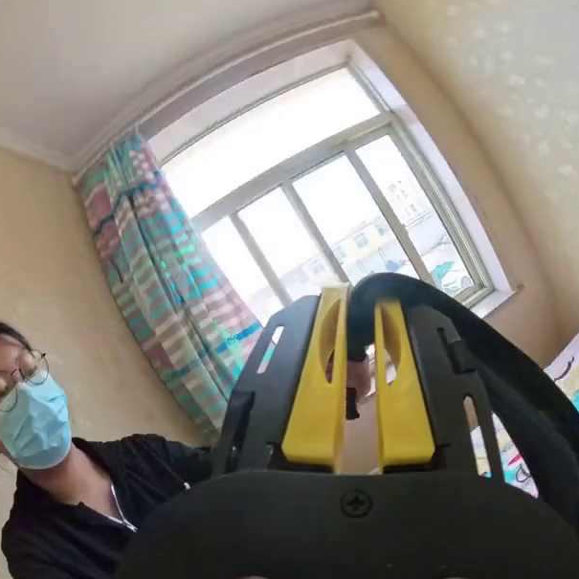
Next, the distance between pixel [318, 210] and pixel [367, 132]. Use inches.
25.1in
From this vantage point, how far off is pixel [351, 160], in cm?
156.0cm
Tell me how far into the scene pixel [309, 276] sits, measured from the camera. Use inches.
63.2in
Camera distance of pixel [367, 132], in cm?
154.4cm
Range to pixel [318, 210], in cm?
160.0cm
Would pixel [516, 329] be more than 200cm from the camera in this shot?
No
